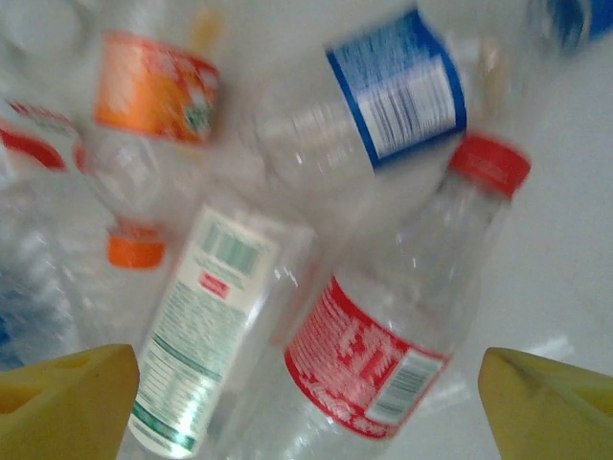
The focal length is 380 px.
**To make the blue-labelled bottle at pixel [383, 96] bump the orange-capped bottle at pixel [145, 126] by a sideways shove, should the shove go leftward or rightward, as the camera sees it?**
Leftward

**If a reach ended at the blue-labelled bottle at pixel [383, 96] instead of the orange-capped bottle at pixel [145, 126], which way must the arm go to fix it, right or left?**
Left

